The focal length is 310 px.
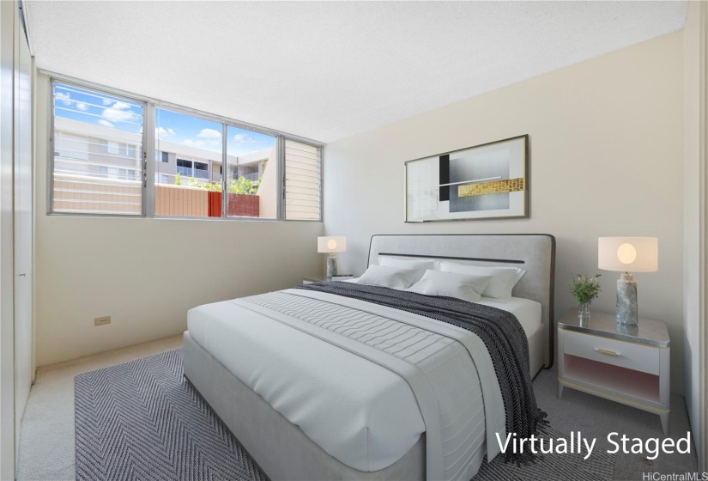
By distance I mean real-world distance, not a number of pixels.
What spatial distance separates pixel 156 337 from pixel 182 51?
291cm

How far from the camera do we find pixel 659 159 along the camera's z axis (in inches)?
92.1

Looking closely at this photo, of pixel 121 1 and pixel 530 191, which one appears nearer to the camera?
pixel 121 1

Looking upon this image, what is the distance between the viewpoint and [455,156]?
350cm

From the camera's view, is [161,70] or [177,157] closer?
[161,70]

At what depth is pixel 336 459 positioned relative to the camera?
3.82 ft

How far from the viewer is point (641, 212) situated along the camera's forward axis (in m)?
2.41

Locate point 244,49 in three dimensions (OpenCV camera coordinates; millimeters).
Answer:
(-875, -1521, 2500)

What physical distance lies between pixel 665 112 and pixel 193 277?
15.3 feet

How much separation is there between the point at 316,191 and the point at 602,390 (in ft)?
13.9

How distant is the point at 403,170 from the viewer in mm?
4023

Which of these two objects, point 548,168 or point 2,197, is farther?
point 548,168

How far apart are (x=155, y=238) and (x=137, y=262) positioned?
0.31 metres

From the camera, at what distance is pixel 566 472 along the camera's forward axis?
1.58 metres

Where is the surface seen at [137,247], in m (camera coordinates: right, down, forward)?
(-2.31, 0.08, 3.35)

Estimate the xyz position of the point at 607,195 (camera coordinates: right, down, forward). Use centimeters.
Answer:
(207, -37, 256)

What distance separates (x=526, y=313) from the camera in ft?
7.88

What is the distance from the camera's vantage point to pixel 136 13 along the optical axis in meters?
2.11

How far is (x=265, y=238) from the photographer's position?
444 centimetres

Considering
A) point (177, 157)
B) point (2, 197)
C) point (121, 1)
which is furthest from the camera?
point (177, 157)

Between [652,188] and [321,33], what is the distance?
274 centimetres

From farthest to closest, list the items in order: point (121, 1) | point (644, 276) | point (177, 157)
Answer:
1. point (177, 157)
2. point (644, 276)
3. point (121, 1)

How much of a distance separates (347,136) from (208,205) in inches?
87.9
